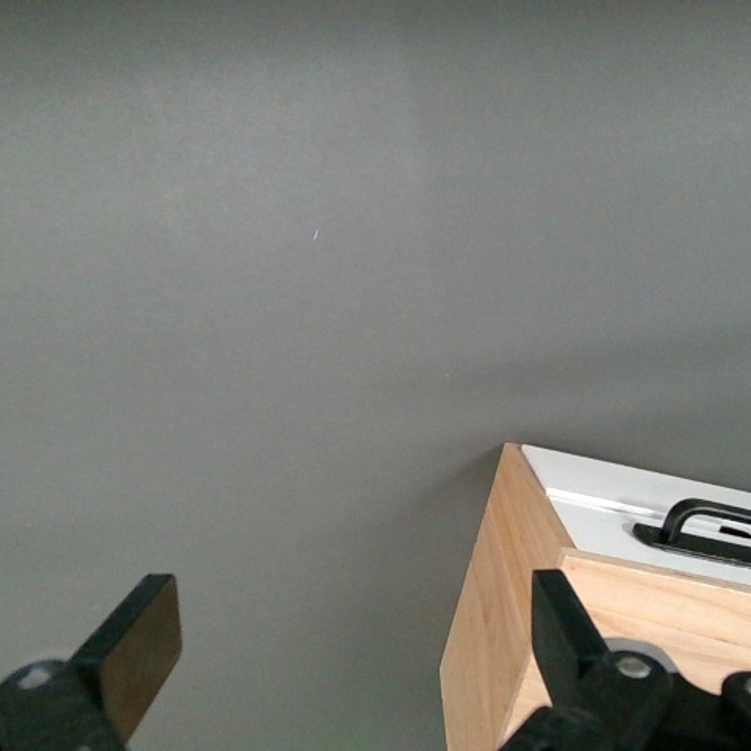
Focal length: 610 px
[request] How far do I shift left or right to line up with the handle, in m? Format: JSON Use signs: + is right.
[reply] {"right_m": 0.213}
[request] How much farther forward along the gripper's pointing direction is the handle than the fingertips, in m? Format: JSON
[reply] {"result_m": 0.246}
